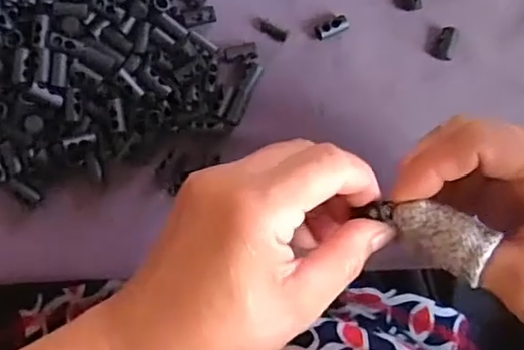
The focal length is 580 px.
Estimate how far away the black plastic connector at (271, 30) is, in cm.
32.8
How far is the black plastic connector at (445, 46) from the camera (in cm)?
33.2
